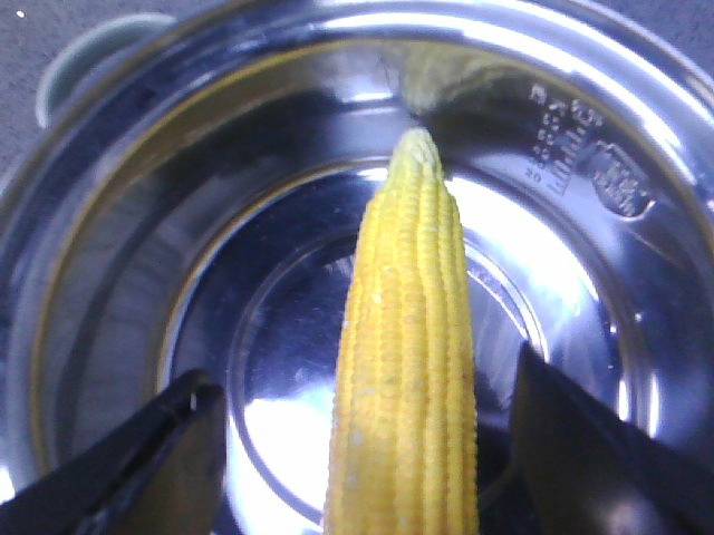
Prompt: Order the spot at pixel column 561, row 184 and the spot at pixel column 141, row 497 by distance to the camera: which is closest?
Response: The spot at pixel column 141, row 497 is closest.

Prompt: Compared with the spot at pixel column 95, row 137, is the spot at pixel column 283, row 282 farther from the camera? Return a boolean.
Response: true

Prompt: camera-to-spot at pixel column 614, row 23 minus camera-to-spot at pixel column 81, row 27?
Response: -23 centimetres.

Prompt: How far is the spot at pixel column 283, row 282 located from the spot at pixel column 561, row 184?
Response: About 12 centimetres.

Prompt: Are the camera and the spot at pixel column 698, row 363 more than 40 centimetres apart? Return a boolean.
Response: false

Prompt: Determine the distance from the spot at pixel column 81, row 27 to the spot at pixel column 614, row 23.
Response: ~37 centimetres

